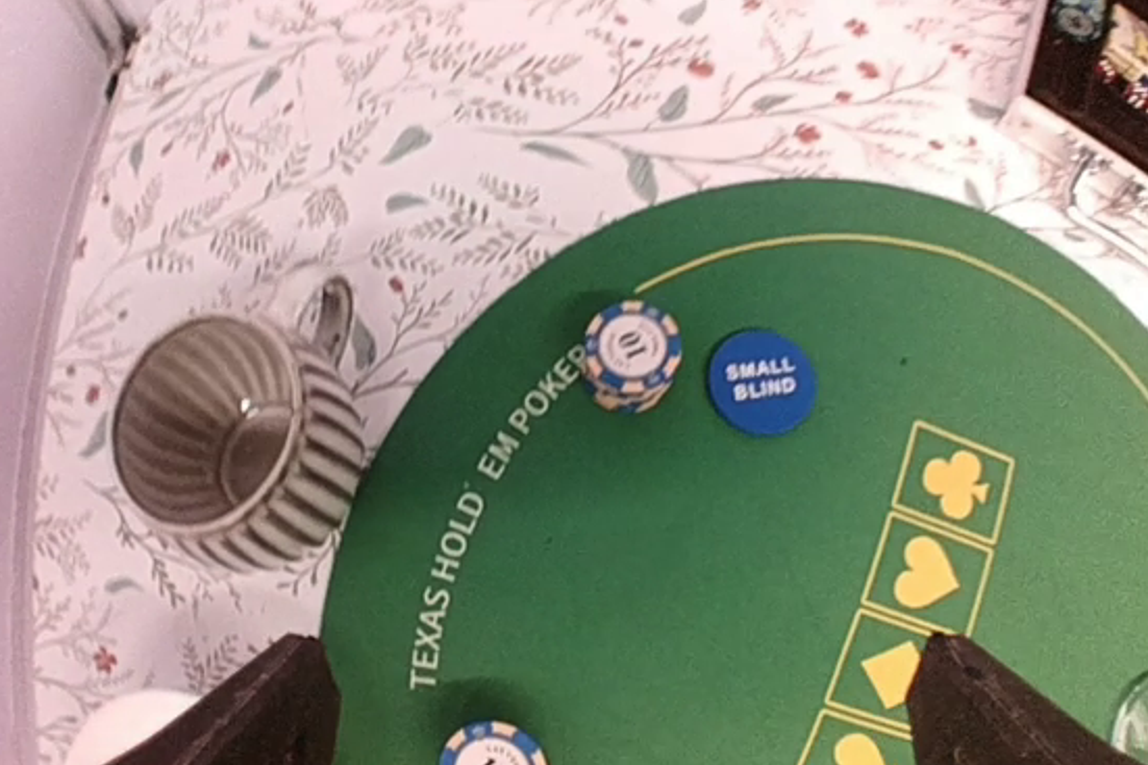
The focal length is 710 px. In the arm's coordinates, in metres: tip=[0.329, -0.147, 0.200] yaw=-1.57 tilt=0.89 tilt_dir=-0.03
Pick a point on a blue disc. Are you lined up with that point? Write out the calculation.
Blue disc: pixel (763, 380)
Spot straight below the gripper: (607, 657)
Offset right in the picture ≈ 0.068 m
Offset up in the picture ≈ 0.118 m
Picture right, in the arm's axes = (cos(yaw), sin(yaw)) = (cos(-1.57), sin(-1.57)) = (0.001, -1.000)
Picture up, in the arm's axes = (-sin(yaw), cos(yaw)) = (1.000, 0.001)
Move = offset right * picture right + offset up * picture up = 0.068 * (0.001, -1.000) + 0.118 * (1.000, 0.001) = (0.118, -0.068) m
New position = tip + move = (0.329, -0.147) + (0.118, -0.068) = (0.447, -0.215) m
Distance to move = sqrt(0.118^2 + (-0.068)^2) = 0.136 m
Lined up (within 0.02 m)? 0.136 >= 0.02, so no
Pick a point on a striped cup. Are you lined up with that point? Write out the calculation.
Striped cup: pixel (236, 417)
Spot straight below the gripper: (607, 657)
Offset right in the picture ≈ -0.165 m
Offset up in the picture ≈ 0.089 m
Picture right, in the arm's axes = (cos(yaw), sin(yaw)) = (cos(-1.57), sin(-1.57)) = (0.001, -1.000)
Picture up, in the arm's axes = (-sin(yaw), cos(yaw)) = (1.000, 0.001)
Move = offset right * picture right + offset up * picture up = -0.165 * (0.001, -1.000) + 0.089 * (1.000, 0.001) = (0.089, 0.165) m
New position = tip + move = (0.329, -0.147) + (0.089, 0.165) = (0.418, 0.018) m
Distance to move = sqrt(0.089^2 + 0.165^2) = 0.187 m
Lined up (within 0.02 m)? 0.187 >= 0.02, so no
